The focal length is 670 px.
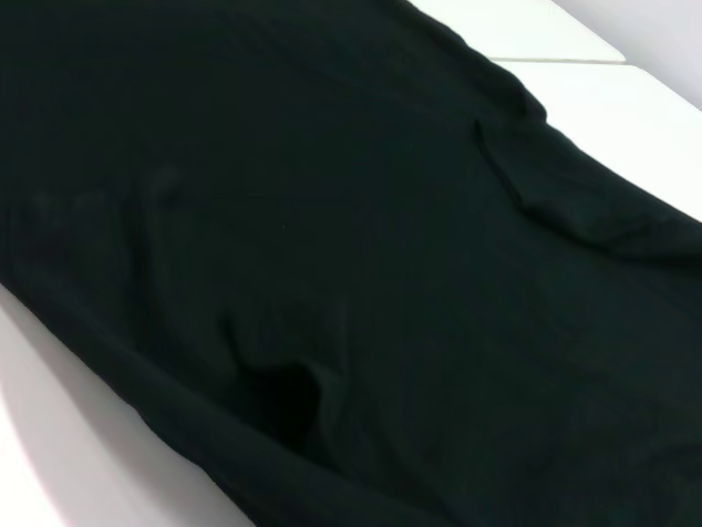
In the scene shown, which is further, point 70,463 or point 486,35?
point 486,35

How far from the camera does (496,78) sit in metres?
0.61

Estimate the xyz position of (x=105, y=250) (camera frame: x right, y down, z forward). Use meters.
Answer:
(-0.101, -0.005, 0.278)

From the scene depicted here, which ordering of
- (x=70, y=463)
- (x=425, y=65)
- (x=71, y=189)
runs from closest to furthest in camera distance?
(x=70, y=463)
(x=71, y=189)
(x=425, y=65)

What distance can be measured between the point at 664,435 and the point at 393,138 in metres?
0.25

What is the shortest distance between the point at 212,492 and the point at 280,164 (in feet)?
0.67

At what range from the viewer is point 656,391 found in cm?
37.5

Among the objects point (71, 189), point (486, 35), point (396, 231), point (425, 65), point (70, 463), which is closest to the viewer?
point (70, 463)

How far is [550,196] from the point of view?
0.49 meters

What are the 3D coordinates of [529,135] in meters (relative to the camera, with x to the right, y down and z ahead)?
(0.144, -0.103, 0.550)

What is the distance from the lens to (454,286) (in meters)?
0.37

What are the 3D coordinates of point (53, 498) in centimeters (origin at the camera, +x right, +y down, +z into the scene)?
(-9.1, 7.2, 20.8)

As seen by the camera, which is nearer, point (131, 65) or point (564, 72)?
point (131, 65)

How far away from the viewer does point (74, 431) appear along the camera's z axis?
0.741 ft

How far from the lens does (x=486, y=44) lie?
2.334 ft

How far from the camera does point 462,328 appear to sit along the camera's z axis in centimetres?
34.6

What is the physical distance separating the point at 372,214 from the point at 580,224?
0.564 ft

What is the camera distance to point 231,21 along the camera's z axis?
49.4 centimetres

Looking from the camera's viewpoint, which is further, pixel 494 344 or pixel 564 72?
pixel 564 72

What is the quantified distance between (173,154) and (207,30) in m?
0.16

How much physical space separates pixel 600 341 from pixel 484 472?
146 mm

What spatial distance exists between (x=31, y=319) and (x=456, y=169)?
0.991ft

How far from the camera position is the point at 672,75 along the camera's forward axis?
36.41 inches
